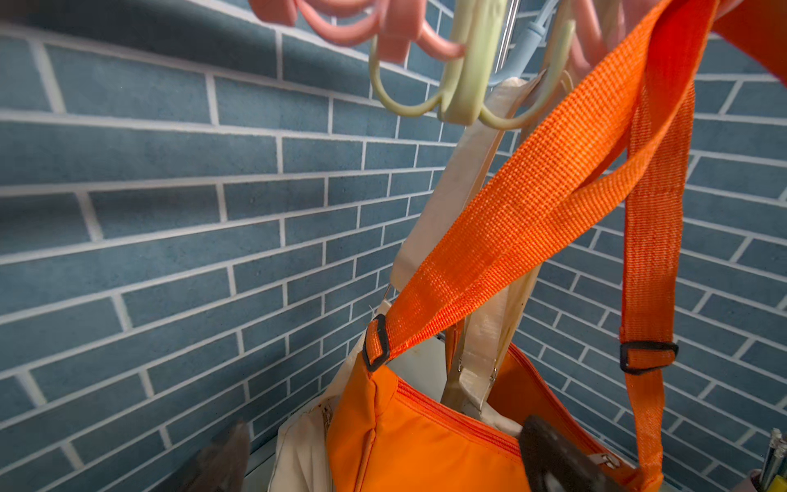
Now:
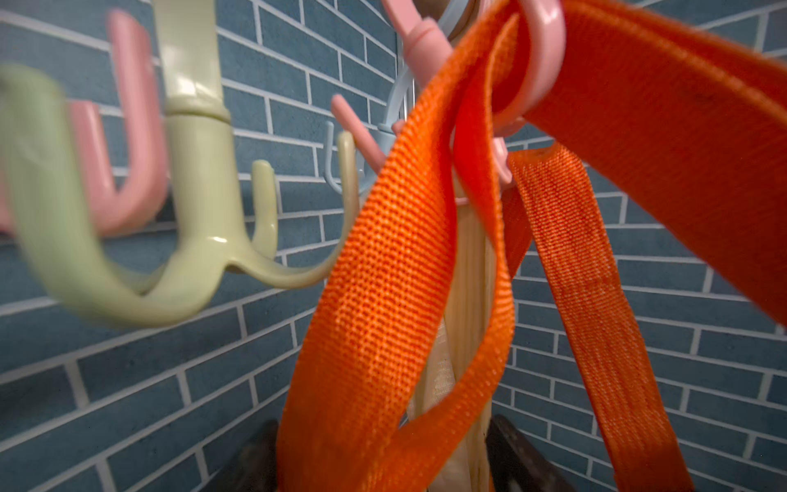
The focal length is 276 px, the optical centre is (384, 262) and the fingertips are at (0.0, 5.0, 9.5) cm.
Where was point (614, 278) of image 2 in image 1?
[679, 189]
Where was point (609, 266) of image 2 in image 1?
[680, 179]
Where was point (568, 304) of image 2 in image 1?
[636, 204]
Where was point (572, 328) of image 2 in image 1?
[632, 222]
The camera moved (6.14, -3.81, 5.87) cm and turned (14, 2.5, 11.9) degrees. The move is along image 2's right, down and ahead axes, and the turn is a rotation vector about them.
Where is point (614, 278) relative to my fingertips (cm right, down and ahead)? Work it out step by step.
Same point in image 1: (679, 189)
Lens distortion: small, but non-square pixels can throw off triangulation
Depth ≈ 12.1 cm
Right of the camera = (x - centre x) · depth / focal length = (614 - 384) · 12.1 / 276 = 10.1 cm
Down from the camera = (y - centre y) · depth / focal length = (278 - 262) · 12.1 / 276 = 0.7 cm
From the fingertips = (right, down, depth) - fingertips = (10.1, 0.7, 12.1) - (0.0, 5.0, 9.5) = (10.1, -4.3, 2.6) cm
Would the fingertips close on that exact spot? no
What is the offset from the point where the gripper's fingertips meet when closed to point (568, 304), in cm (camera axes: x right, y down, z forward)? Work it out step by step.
Same point in image 1: (636, 204)
Lens distortion: small, but non-square pixels can throw off triangulation
Depth ≈ 12.7 cm
Right of the camera = (x - centre x) · depth / focal length = (568 - 384) · 12.7 / 276 = 8.5 cm
Down from the camera = (y - centre y) · depth / focal length = (304 - 262) · 12.7 / 276 = 1.9 cm
From the fingertips = (right, down, depth) - fingertips = (8.5, 1.9, 12.7) - (0.0, 5.0, 9.5) = (8.5, -3.1, 3.2) cm
Would the fingertips close on that exact spot? no
